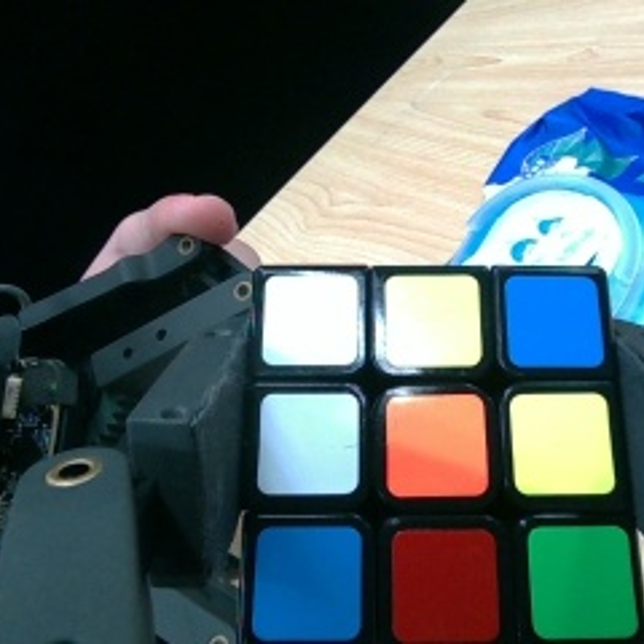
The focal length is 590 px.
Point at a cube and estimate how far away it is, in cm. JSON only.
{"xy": [433, 449], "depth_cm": 9.1}
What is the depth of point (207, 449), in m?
0.072
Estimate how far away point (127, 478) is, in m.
0.065
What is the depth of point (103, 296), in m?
0.148
